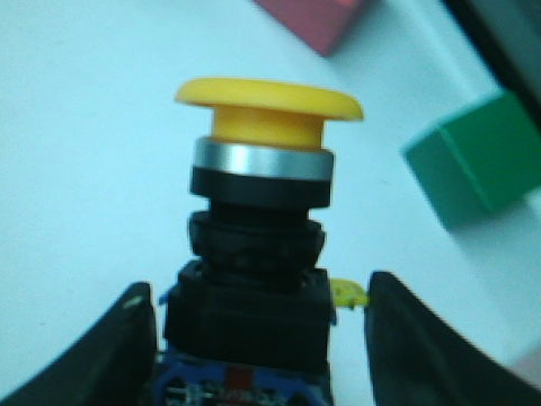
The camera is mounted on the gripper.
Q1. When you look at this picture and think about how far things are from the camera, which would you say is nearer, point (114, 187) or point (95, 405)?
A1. point (95, 405)

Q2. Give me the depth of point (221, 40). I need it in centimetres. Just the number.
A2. 31.9

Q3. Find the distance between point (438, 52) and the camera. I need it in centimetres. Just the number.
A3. 34.0

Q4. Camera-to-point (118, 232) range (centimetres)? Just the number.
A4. 29.0

